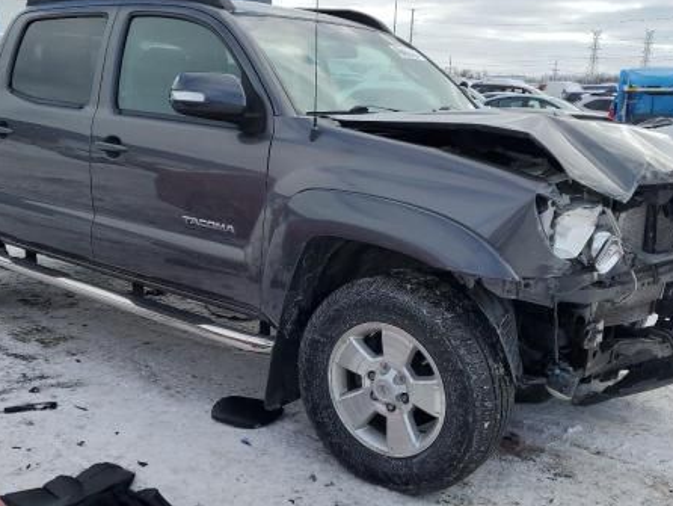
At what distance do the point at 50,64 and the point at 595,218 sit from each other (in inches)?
123

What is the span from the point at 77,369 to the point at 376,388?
1.93 metres

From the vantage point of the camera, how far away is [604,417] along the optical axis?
13.2 ft

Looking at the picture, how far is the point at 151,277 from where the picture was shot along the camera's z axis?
3963 millimetres

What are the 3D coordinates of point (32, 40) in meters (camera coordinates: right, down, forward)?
(-1.77, -1.24, 4.66)

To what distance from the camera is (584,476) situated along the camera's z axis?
134 inches

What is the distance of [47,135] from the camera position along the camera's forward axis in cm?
430

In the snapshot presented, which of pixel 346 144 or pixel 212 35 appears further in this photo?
pixel 212 35

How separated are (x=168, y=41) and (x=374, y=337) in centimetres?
183

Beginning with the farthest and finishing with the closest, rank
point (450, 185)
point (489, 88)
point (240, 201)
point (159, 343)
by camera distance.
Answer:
point (489, 88) > point (159, 343) > point (240, 201) > point (450, 185)

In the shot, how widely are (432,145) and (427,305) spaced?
640mm

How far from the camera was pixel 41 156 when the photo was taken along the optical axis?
4.34 metres

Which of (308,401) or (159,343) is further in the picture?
(159,343)

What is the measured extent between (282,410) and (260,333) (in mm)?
408

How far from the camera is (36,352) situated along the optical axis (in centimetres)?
452

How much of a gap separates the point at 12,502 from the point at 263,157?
5.41ft

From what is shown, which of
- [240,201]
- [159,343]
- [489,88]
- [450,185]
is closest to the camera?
[450,185]

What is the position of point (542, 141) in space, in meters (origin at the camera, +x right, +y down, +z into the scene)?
(0.72, -0.39, 2.85)

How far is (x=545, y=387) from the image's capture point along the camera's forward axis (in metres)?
3.30

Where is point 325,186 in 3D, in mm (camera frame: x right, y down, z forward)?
(-46, -263, 3200)

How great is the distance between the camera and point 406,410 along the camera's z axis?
312cm

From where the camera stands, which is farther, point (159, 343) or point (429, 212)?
point (159, 343)

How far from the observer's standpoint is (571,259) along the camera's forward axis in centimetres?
280
